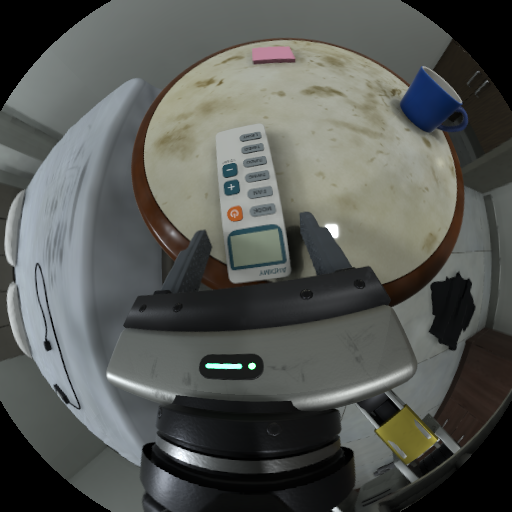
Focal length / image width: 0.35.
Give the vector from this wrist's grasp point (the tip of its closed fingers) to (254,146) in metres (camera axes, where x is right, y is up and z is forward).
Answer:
(0.001, 0.087, 0.002)

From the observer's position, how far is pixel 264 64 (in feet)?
0.593

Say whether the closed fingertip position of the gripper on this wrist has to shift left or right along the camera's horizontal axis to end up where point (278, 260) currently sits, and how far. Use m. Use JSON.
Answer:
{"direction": "right", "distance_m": 0.021}

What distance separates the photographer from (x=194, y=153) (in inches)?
7.27

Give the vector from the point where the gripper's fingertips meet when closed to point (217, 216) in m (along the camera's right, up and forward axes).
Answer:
(-0.037, 0.019, 0.026)

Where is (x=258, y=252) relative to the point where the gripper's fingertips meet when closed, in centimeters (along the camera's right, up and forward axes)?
(0.5, -1.9, -0.1)

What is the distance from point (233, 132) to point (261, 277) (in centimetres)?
15.6

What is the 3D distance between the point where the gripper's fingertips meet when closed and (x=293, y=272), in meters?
0.055

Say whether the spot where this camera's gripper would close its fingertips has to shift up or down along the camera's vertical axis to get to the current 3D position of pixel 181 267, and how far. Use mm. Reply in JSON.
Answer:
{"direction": "down", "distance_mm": 30}

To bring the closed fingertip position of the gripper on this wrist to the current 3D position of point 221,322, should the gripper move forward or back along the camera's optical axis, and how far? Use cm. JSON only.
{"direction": "back", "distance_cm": 9.4}

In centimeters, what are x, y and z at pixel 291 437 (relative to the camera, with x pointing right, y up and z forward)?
(0.7, -3.8, 2.3)

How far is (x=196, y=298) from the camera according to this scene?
0.222ft

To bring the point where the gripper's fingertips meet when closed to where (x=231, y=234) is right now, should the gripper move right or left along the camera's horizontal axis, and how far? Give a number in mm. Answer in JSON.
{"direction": "left", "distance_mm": 19}

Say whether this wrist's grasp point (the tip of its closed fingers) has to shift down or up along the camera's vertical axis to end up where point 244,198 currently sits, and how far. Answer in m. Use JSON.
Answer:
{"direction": "up", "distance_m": 0.030}

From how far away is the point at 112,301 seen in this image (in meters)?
0.300

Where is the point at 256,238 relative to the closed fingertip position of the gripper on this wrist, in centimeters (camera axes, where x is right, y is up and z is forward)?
(0.3, -0.7, 0.0)

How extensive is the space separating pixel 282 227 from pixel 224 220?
5.2 cm

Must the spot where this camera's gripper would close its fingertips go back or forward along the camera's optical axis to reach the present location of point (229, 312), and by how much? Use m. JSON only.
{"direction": "back", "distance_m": 0.091}

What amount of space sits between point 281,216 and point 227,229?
0.160 ft

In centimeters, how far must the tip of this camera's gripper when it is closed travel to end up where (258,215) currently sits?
1.4
